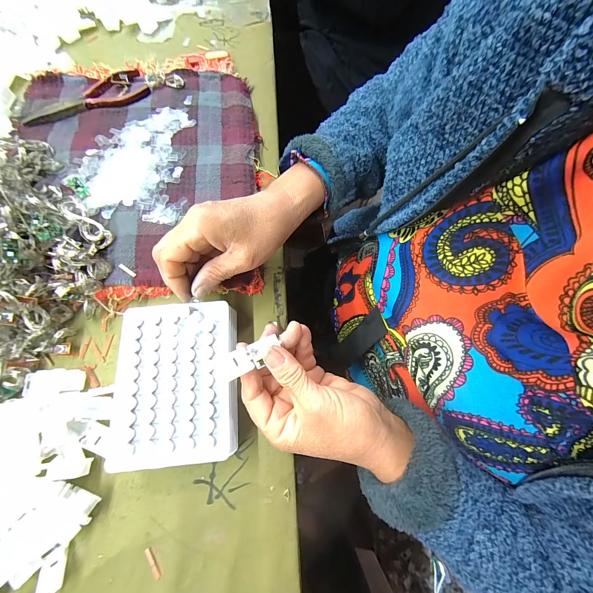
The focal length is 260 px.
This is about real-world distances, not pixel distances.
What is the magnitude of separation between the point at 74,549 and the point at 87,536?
0.039ft

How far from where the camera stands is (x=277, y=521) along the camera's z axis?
216mm

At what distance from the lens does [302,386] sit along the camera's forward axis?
0.195 meters

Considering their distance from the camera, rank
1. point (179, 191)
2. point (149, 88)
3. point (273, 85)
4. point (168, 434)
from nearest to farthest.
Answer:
1. point (168, 434)
2. point (179, 191)
3. point (149, 88)
4. point (273, 85)

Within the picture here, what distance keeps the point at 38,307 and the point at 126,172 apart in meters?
0.171

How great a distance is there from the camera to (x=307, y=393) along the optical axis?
0.627ft

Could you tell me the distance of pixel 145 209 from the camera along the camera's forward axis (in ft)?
0.962

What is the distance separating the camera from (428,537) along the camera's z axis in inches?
7.62

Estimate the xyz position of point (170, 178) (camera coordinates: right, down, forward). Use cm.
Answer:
(-14.8, -13.9, 30.7)

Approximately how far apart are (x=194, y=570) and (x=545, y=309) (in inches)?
12.28

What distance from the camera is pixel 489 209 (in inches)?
6.51

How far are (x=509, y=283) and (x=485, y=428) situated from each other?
11.1 cm

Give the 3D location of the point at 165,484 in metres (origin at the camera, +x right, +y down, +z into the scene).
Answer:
(-0.112, 0.161, 0.224)

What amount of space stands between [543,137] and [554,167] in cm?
1.9

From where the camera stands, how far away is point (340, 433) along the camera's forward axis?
18.5 cm

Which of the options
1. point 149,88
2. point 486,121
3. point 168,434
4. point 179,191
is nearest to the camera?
point 486,121

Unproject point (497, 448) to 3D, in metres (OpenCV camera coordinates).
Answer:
(0.150, 0.114, 0.196)

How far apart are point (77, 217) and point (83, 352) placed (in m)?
0.136

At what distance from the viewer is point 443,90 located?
0.558 feet

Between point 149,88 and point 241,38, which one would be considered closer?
point 149,88

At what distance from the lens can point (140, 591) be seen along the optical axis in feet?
0.655

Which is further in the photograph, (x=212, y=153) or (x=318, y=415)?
(x=212, y=153)
